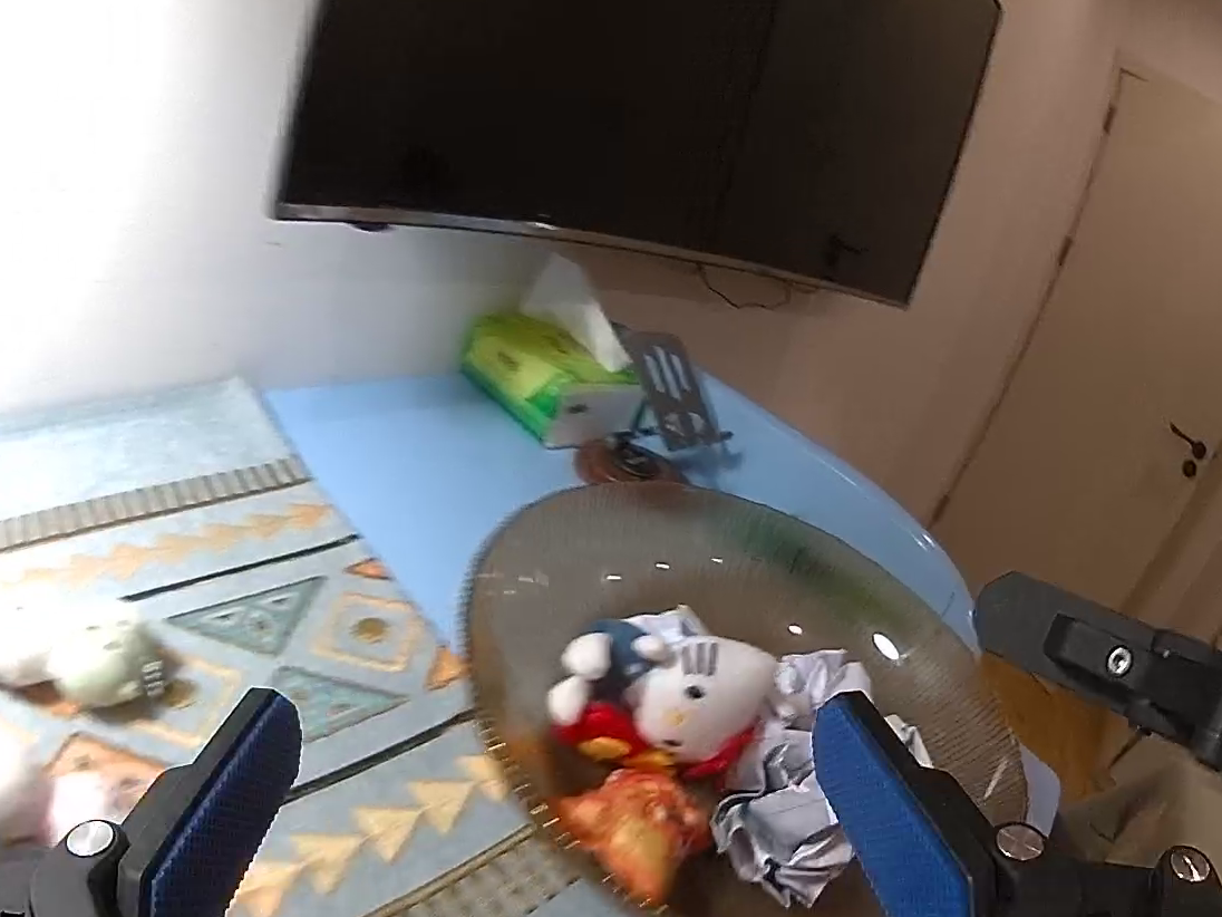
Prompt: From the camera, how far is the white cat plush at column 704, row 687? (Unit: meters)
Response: It's 0.260 m away.

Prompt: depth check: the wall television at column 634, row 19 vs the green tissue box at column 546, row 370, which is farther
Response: The green tissue box is the more distant one.

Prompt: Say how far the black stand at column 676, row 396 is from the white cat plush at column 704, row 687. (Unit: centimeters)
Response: They're about 27.9 cm apart.

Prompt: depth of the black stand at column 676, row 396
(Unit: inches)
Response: Depth: 19.4 in.

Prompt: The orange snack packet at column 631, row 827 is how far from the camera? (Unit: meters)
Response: The depth is 0.220 m.

